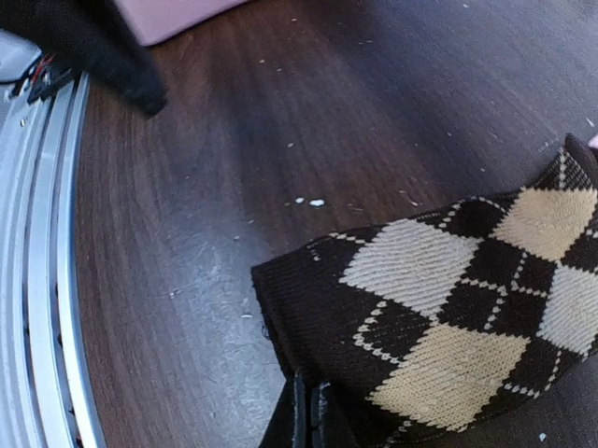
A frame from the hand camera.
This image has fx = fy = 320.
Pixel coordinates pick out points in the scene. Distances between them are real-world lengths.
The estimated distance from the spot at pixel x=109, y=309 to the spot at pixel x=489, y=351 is 15.3 centimeters.
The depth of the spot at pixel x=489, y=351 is 8.8 centimeters.
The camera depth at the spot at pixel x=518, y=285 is 9.5 centimeters.
